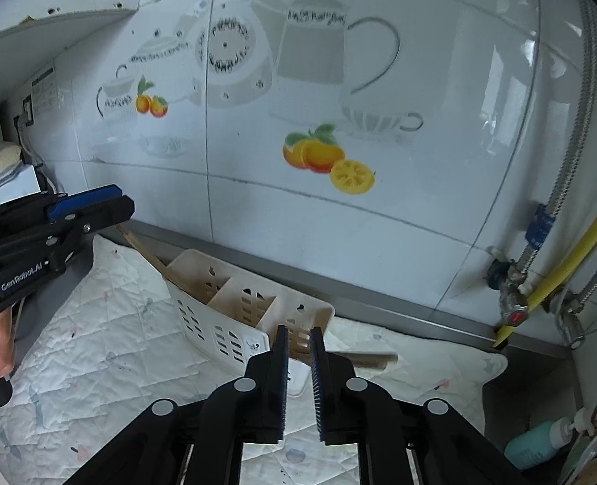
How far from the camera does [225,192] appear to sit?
1.072ft

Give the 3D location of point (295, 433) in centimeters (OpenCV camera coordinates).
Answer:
(-0.3, 23.9, 27.2)

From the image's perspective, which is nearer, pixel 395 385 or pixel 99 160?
pixel 395 385

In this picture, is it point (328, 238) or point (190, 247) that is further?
point (190, 247)

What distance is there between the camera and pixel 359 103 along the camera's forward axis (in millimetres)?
222

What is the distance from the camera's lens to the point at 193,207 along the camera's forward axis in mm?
357

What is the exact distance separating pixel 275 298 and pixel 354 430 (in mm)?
239

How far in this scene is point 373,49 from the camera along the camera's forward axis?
7.39 inches

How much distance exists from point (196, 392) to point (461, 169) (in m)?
0.415

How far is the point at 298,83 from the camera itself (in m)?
0.228

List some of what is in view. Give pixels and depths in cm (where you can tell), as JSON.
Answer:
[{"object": "teal bottle", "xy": [533, 445]}, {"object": "yellow hose", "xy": [576, 251]}, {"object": "tiled wall", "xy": [339, 216], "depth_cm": 29.7}, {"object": "quilted mat", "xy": [115, 320], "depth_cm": 36.5}, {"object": "white slotted utensil caddy", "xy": [249, 311], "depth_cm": 32.8}, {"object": "slotted wooden utensil", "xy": [364, 360], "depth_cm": 17.0}]

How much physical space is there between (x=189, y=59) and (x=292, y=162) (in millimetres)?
180

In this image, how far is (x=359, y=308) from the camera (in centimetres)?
33.5

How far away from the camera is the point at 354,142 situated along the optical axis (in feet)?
0.807

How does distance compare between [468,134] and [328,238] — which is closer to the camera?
[468,134]

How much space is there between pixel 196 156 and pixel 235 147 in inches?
2.37

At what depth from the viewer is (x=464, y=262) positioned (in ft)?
0.891

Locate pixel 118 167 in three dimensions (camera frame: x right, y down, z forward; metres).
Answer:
(-0.298, -0.134, 0.359)
